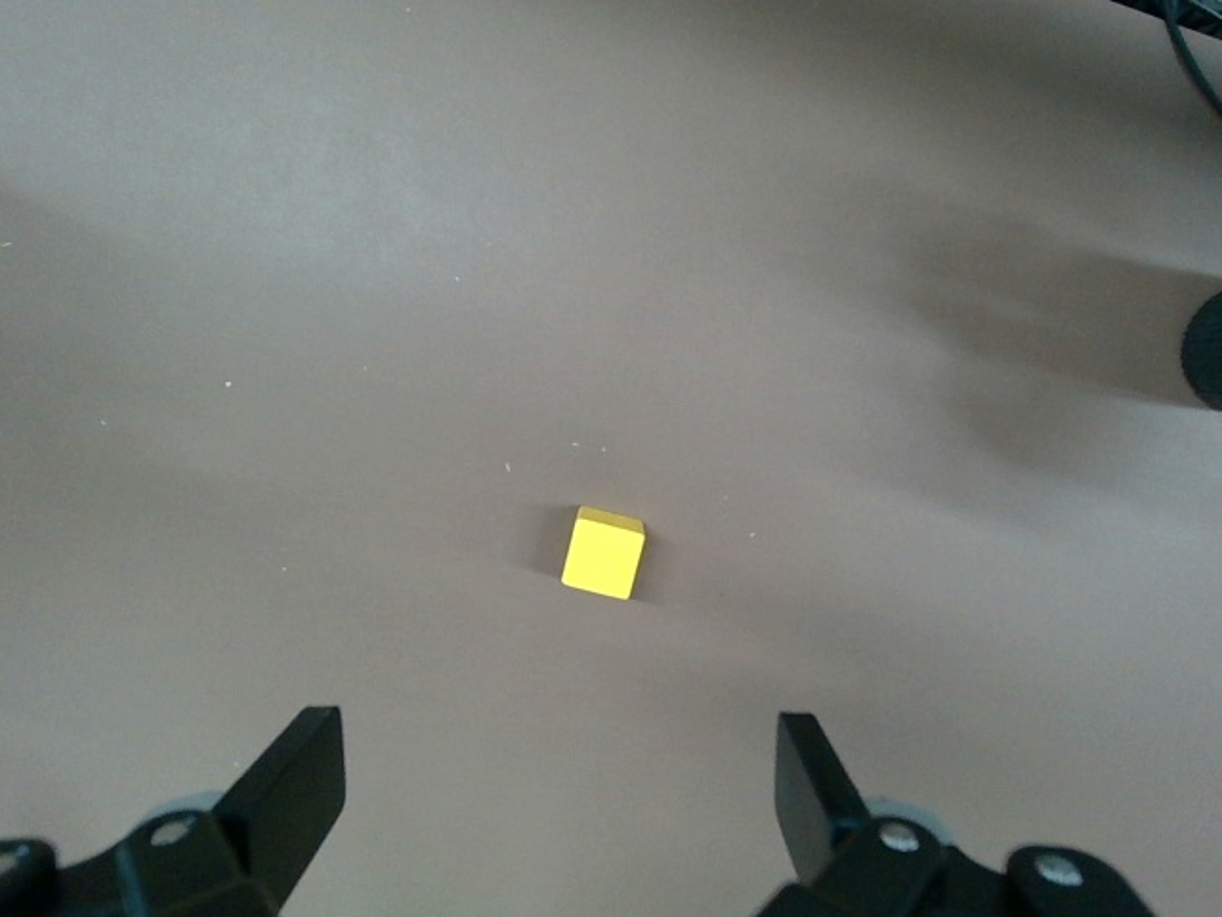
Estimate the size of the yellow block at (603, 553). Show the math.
Real size ≈ 6.1 cm
Edge pixels: (594, 593), (614, 512)
Apparent size = √((614 − 594)² + (593 − 512)²) = 83 px
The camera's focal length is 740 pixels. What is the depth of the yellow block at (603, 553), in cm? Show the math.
Distance from the camera = focal length × real size / apparent size = 740 × 6.1 / 83 = 54.4 cm
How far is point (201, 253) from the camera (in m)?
0.54
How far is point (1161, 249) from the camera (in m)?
0.53
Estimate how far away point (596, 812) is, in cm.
59.8
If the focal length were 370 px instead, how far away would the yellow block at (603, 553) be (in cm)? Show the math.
Distance from the camera = focal length × real size / apparent size = 370 × 6.1 / 83 = 27.2 cm
